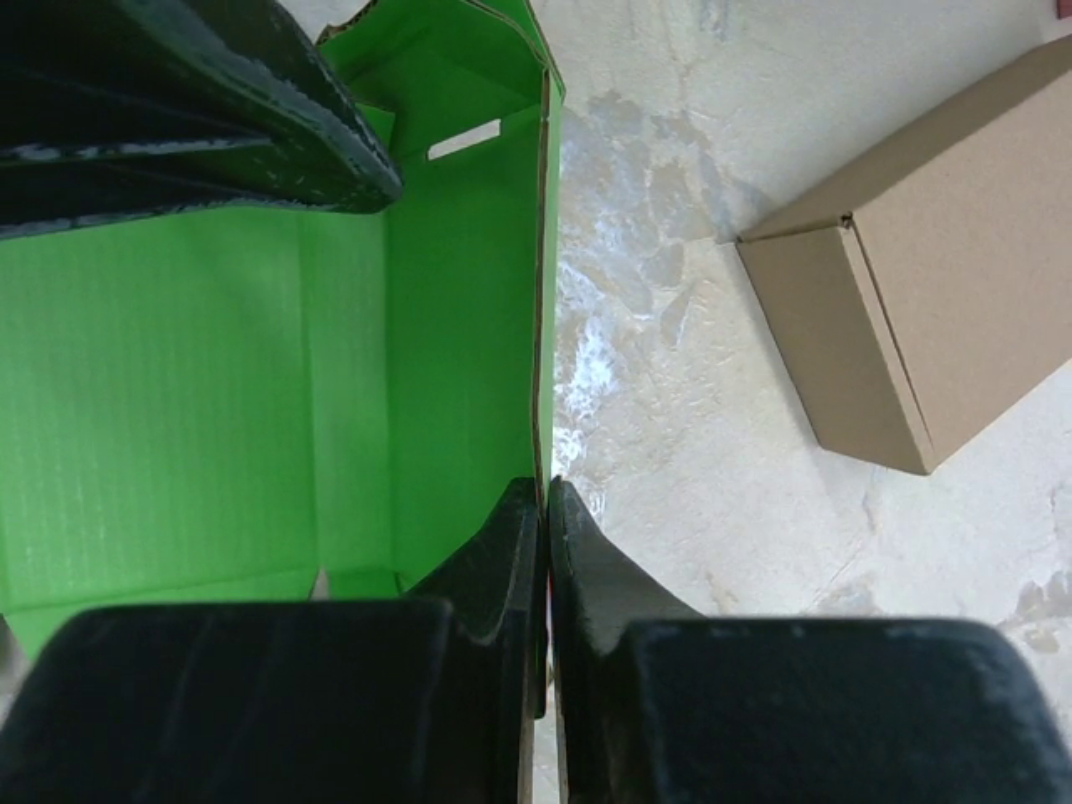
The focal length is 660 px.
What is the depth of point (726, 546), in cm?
25.4
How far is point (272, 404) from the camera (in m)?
0.187
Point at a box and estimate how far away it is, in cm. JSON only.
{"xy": [913, 277], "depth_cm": 20.2}
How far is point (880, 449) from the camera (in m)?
0.229
